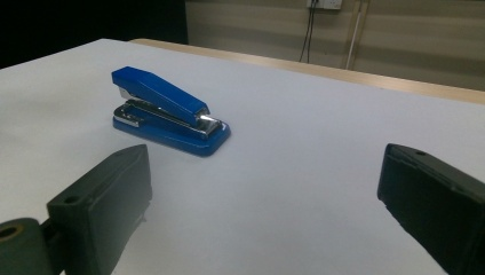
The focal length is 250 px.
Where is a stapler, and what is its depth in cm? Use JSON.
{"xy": [163, 115], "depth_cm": 25.4}
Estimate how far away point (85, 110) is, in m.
0.312
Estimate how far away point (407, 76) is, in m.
1.301
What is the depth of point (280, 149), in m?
0.242
